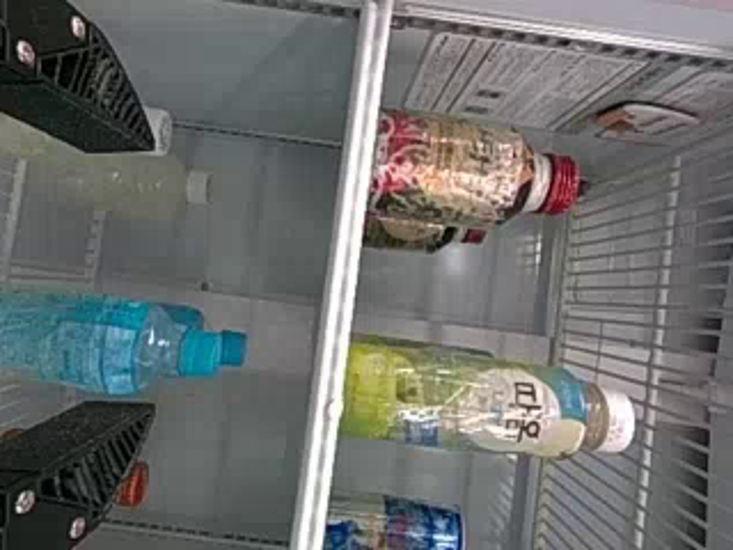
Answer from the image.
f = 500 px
### In this picture, how far from the camera is the spot at pixel (477, 232) (centimetres)? A rough figure will do.
roughly 47 centimeters

### Is the spot at pixel (44, 46) nearer the camera than the spot at pixel (170, 420), or is it the reverse?
the spot at pixel (44, 46)

### Can you estimate how far the spot at pixel (342, 58) is from the spot at pixel (692, 484) (centimetres)? A rough figure will do.
roughly 64 centimeters

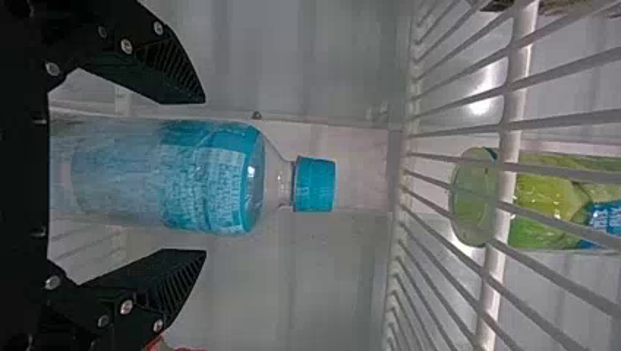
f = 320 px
### In this picture, how far from the camera is the spot at pixel (337, 126) (centimetres)? A rough figure will do.
roughly 33 centimeters

### Can you estimate how far the spot at pixel (607, 319) is from the spot at pixel (281, 323) (centimetres)? A rough figure will do.
roughly 36 centimeters

